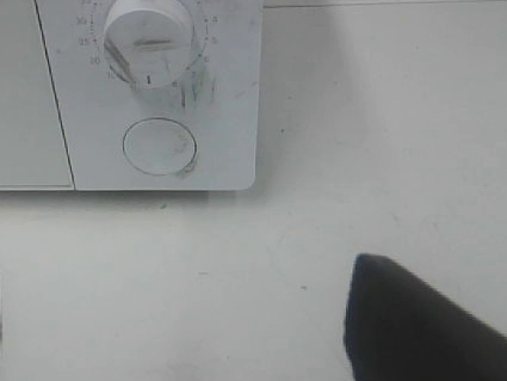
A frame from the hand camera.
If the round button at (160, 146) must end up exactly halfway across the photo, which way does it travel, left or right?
Right
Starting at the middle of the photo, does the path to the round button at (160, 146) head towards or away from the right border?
Away from
